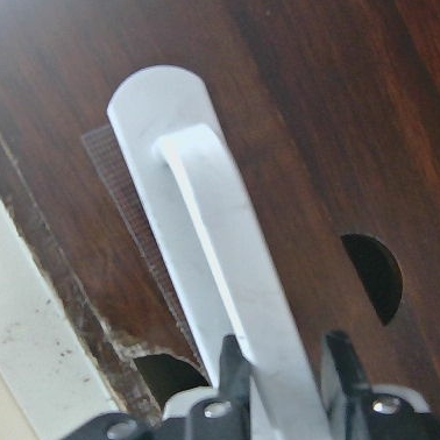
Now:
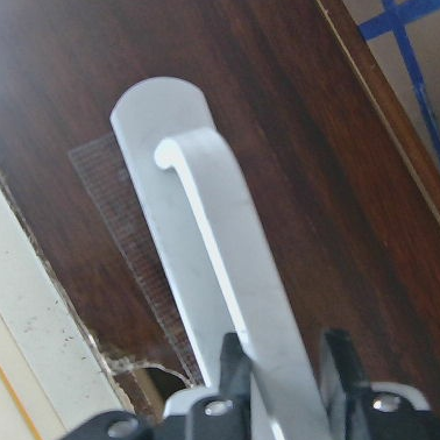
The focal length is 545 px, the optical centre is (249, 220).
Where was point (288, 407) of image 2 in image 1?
moved
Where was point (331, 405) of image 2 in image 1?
on the gripper
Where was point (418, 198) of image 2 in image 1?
out of view
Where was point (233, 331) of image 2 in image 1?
moved
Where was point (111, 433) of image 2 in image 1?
on the gripper
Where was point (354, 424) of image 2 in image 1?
on the gripper
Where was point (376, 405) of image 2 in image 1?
on the gripper
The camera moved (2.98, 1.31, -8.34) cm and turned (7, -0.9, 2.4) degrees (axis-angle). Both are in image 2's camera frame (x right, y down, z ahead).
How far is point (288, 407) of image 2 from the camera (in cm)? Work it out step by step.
Same point in image 1: it moved, so can't triangulate
Depth by eye ≈ 13.8 cm
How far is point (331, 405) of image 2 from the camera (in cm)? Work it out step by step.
Same point in image 1: it moves with the camera, so can't triangulate
Depth by eye ≈ 13.6 cm
